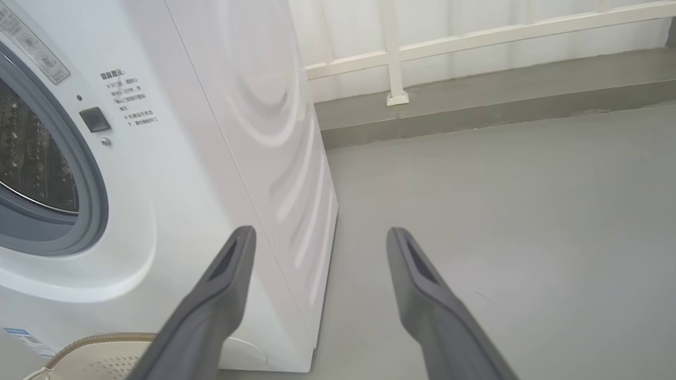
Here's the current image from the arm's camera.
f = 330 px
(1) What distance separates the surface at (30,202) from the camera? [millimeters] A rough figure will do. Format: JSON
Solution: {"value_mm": 477}
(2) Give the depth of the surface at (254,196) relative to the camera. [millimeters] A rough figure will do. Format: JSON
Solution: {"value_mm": 384}
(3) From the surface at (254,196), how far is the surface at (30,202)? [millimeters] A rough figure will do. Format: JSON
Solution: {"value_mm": 395}
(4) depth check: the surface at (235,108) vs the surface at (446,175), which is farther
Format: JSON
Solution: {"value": "surface at (446,175)"}
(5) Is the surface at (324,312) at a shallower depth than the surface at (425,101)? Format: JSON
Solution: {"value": true}
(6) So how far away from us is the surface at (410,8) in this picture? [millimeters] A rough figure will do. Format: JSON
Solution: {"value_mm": 1057}
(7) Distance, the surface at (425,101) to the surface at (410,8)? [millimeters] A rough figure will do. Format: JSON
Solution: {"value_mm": 285}
